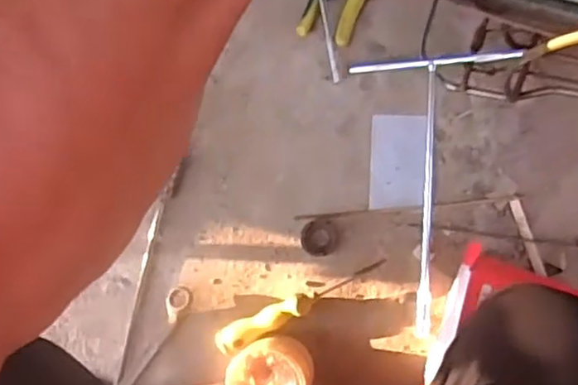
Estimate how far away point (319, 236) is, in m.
0.714
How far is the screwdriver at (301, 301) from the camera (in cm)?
71.4
